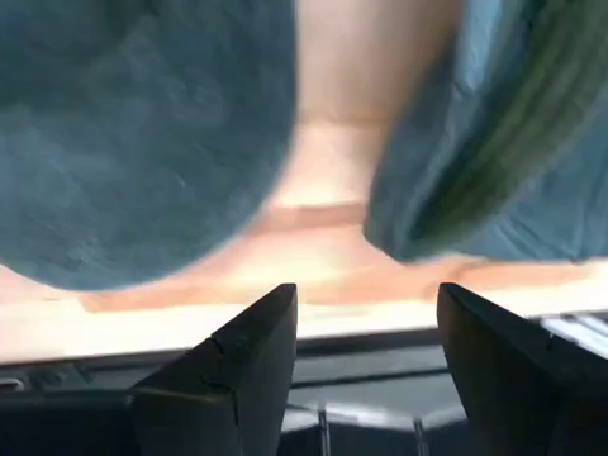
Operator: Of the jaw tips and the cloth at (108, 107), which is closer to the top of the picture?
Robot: the cloth at (108, 107)
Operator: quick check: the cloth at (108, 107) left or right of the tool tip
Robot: left
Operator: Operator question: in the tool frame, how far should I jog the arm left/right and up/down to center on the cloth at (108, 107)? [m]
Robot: left: 0.071 m and up: 0.047 m
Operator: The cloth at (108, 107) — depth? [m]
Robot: approx. 0.109 m
